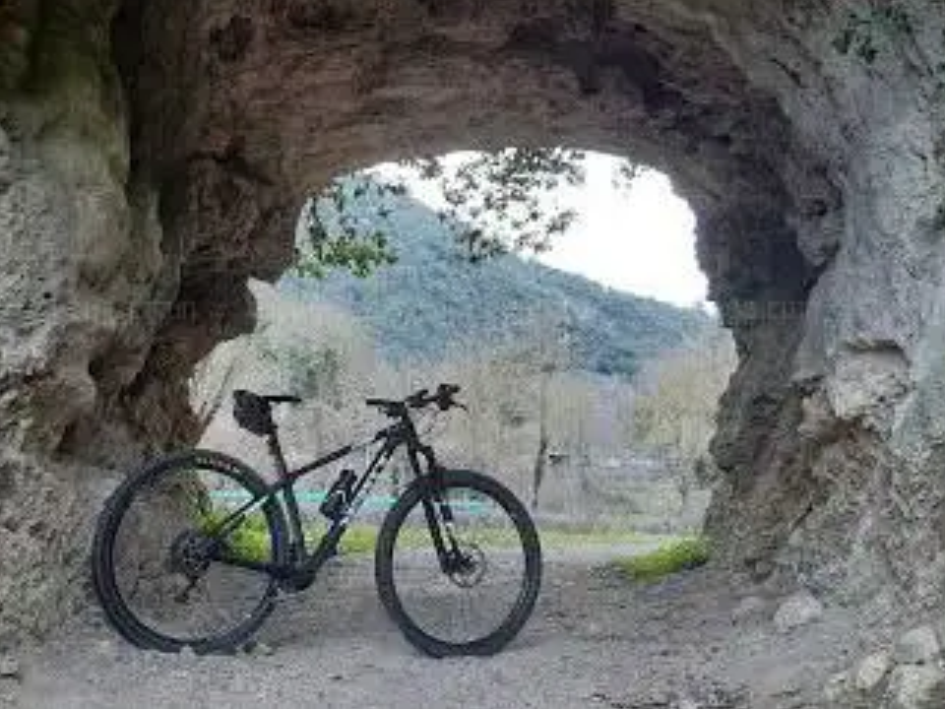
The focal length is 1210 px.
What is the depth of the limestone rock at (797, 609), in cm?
528.5
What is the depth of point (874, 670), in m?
3.943
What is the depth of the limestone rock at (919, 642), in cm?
385.2
